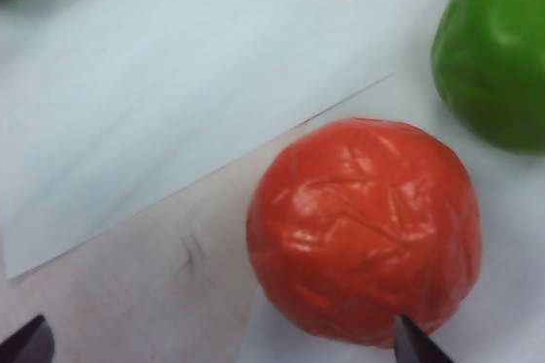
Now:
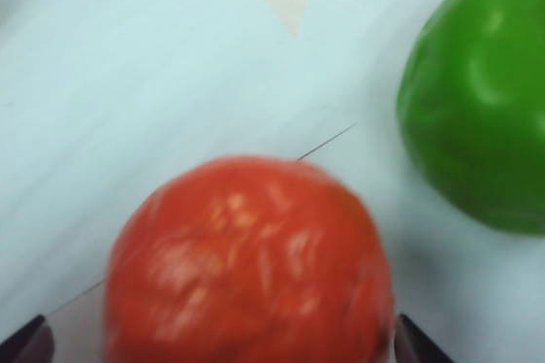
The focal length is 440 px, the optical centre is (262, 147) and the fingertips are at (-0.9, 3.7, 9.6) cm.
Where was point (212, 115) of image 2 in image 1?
[276, 61]
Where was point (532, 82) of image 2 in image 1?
[540, 28]
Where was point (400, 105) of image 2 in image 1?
[433, 52]
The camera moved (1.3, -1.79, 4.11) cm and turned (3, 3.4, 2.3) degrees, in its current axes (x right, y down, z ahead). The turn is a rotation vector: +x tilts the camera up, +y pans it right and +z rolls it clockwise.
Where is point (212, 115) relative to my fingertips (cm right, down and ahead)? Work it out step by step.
Same point in image 1: (276, 61)
Lens distortion: small
Without the rotation = (276, 61) rotated by (-3, -3.4, -2.3) degrees = (247, 85)
Shift in x = 247 − 212 = 35 px
Pixels from centre = 247 − 262 = -15 px
Depth = (focal length × move right − pixels from centre × move ahead) / shift = (440 × 1.3 − (-15) × 4.11) / 35 = (572 − (-61.65)) / 35 = 633.65 / 35 = 18.1 cm
Right of the camera = (x − centre x) × depth / focal length = (212 − 262) × 18.1 / 440 = -2.1 cm
Down from the camera = (y − centre y) × depth / focal length = (115 − 147) × 18.1 / 440 = -1.3 cm
From the fingertips = (right, down, depth) − fingertips = (-2.1, -1.3, 18.1) − (-0.9, 3.7, 9.6) = (-1.2, -5.0, 8.5) cm
Would closing now pinch that exact spot? no
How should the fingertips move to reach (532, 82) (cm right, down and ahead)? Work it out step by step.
Same point in image 1: (540, 28)
Lens distortion: small
Without the rotation = (540, 28) rotated by (-3, -3.4, -2.3) degrees = (497, 46)
Shift in y = 46 − 82 = -36 px
Pixels from centre = 46 − 147 = -101 px
Depth = (focal length × move down − pixels from centre × move ahead) / shift = (440 × (-1.79) − (-101) × 4.11) / (-36) = (-787.6 − (-415.11)) / (-36) = -372.49 / (-36) = 10.3 cm
Right of the camera = (x − centre x) × depth / focal length = (532 − 262) × 10.3 / 440 = 6.3 cm
Down from the camera = (y − centre y) × depth / focal length = (82 − 147) × 10.3 / 440 = -1.5 cm
From the fingertips = (right, down, depth) − fingertips = (6.3, -1.5, 10.3) − (-0.9, 3.7, 9.6) = (7.2, -5.2, 0.7) cm
Would closing now pinch that exact spot? no
